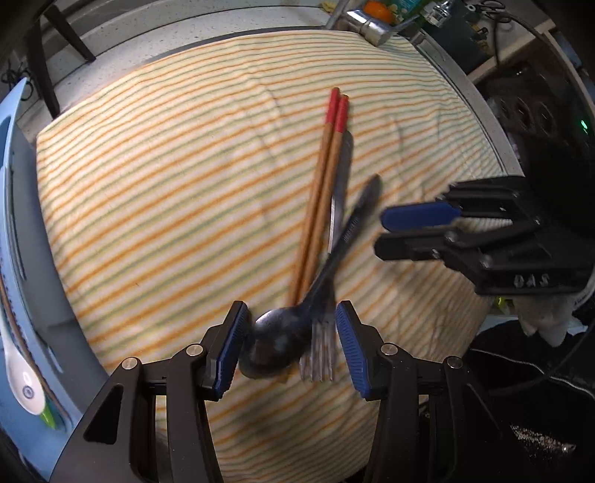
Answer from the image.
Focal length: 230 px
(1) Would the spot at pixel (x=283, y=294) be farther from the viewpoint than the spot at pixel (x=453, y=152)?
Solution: No
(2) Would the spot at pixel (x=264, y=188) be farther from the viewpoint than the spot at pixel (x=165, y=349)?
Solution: Yes
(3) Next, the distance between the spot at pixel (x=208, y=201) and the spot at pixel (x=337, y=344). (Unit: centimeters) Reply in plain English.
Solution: The distance from the spot at pixel (x=208, y=201) to the spot at pixel (x=337, y=344) is 11.8 cm.
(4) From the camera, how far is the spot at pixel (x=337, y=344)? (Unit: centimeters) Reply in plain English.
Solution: The distance between the lens and the spot at pixel (x=337, y=344) is 13.3 cm.
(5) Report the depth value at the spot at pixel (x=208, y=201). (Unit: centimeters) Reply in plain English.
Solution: In camera coordinates, the spot at pixel (x=208, y=201) has a depth of 12.6 cm.
